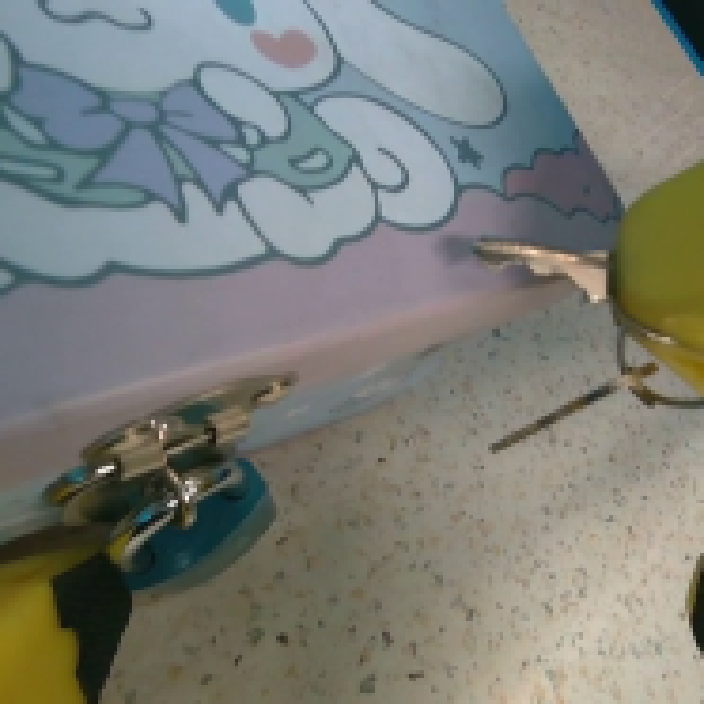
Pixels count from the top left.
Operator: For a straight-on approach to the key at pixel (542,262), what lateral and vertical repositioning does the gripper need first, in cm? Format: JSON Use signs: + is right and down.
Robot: {"right_cm": 1.6, "down_cm": -5.1}
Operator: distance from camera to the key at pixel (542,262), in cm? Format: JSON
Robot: {"value_cm": 7.2}
